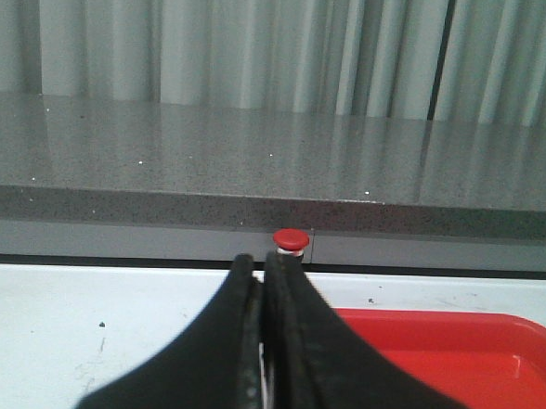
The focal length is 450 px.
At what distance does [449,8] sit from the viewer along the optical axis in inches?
40.95

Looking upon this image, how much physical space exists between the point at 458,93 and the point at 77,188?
0.97m

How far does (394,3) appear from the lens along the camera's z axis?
956 mm

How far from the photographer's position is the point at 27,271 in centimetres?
52.2

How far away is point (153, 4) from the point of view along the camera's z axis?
1.00m

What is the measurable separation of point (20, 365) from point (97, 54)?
824 mm

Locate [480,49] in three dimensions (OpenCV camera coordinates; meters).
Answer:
(0.504, -0.377, 1.105)

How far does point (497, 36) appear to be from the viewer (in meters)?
1.09

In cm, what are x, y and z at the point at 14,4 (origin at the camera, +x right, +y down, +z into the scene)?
(-56.3, -43.7, 97.3)

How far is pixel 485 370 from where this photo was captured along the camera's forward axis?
1.366 feet

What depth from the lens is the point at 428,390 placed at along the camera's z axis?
6.5 centimetres

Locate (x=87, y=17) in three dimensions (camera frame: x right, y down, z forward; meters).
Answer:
(-0.414, -0.420, 1.003)

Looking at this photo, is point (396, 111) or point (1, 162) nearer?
point (1, 162)

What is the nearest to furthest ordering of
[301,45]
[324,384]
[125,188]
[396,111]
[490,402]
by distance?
[324,384], [490,402], [125,188], [301,45], [396,111]

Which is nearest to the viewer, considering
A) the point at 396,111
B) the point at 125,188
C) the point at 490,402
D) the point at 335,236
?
the point at 490,402

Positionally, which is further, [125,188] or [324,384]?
[125,188]

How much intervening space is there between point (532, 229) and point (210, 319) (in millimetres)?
579

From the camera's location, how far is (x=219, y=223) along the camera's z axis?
0.54 m

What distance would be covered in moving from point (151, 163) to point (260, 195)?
178mm

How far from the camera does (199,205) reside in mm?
525

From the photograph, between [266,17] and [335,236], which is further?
[266,17]

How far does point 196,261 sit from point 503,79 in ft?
3.15

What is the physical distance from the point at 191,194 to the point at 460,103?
89.0cm
